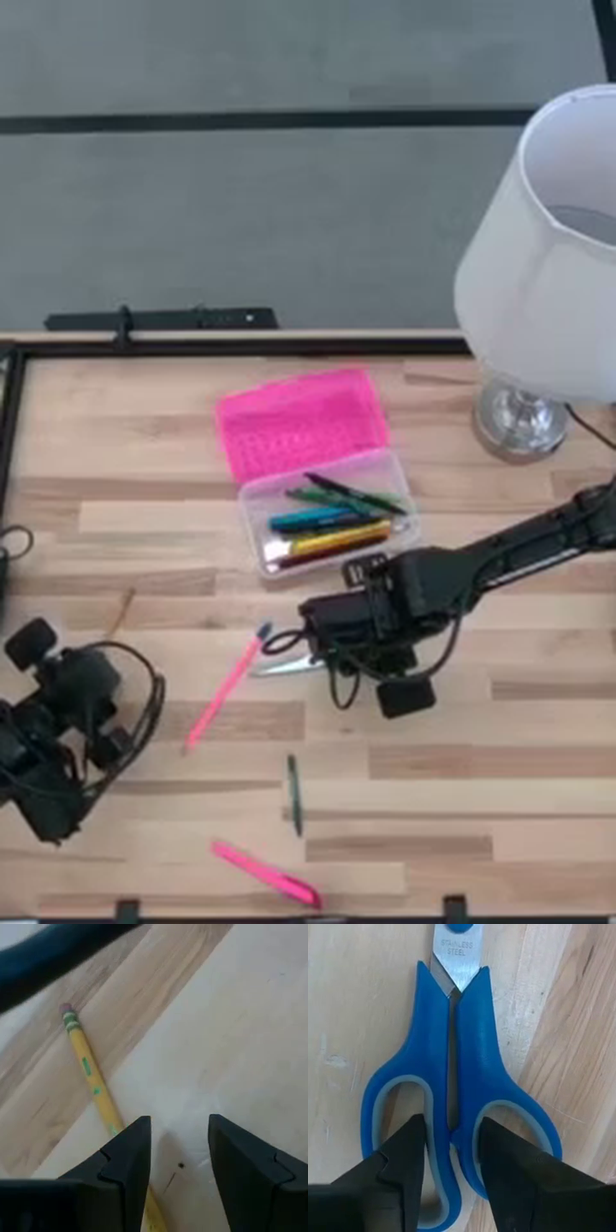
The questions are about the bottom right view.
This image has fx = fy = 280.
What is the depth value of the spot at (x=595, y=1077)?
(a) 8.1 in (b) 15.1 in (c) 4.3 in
c
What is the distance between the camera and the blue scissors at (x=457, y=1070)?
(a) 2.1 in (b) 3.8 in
b
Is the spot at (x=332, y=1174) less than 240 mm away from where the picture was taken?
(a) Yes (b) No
a
